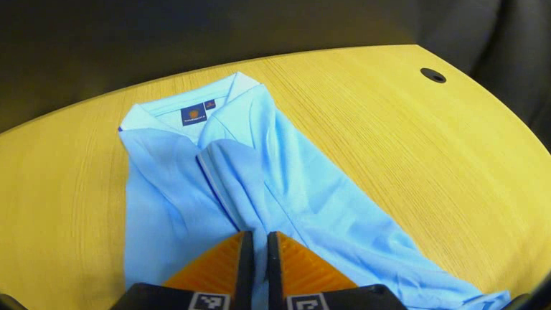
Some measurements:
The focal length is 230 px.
Determine whether the point at <206, 69> or the point at <96, 156> is closer to the camera.
the point at <96, 156>
Determine whether the point at <250, 150> or the point at <182, 123> is closer to the camera.
the point at <250, 150>
Determine whether the point at <382, 1> or the point at <393, 273> is closer to the camera.
the point at <393, 273>
depth of the point at <438, 91>
about 27.9 centimeters
What is the distance between the point at <96, 156> and the point at <250, 150>, measured point to point?
about 18.0 centimeters
How far off is the point at <206, 69> from the point at <382, 1>?
about 30.1 centimeters
Please compute the straight-line distance between the point at <393, 273> and the point at <182, 123>.
about 25.0 centimeters
